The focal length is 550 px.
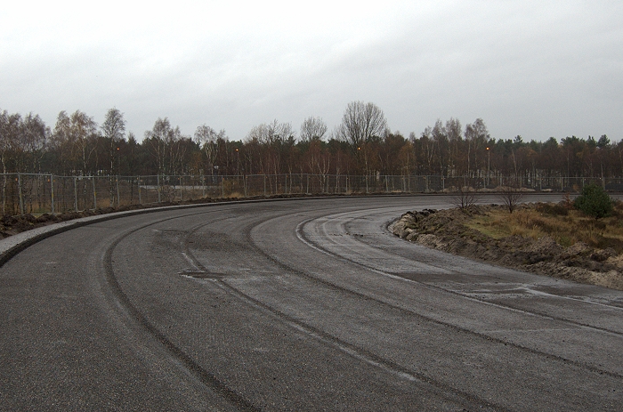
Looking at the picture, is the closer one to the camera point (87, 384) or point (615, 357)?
point (87, 384)

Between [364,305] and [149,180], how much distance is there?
110ft

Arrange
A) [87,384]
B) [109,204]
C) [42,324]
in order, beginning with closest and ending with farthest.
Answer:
[87,384] < [42,324] < [109,204]

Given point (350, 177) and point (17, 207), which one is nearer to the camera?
point (17, 207)

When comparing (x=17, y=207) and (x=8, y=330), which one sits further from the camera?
(x=17, y=207)

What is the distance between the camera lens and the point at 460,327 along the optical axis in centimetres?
776

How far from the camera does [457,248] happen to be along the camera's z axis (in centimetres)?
1722

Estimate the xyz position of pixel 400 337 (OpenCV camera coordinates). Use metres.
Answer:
(1.12, 1.68, 7.13)

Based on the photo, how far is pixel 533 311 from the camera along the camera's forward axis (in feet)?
29.8

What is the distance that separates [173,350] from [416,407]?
2.79m

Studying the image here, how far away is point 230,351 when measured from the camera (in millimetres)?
6214

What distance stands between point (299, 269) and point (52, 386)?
26.6 feet

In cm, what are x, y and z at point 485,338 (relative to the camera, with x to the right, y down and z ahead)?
(221, 170, 724)

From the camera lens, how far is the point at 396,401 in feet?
16.2

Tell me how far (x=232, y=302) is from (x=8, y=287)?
4084mm

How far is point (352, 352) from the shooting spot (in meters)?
6.36

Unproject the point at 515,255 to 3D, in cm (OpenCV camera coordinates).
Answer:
(535, 132, 1504)

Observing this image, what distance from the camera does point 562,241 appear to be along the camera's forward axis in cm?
2256

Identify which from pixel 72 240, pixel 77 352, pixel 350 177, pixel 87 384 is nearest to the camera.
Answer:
pixel 87 384

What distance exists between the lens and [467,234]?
19.2 metres

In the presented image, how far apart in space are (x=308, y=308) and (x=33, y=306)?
4203 mm

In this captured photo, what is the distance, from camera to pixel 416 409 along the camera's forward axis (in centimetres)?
478

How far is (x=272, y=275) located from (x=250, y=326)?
4.37 meters
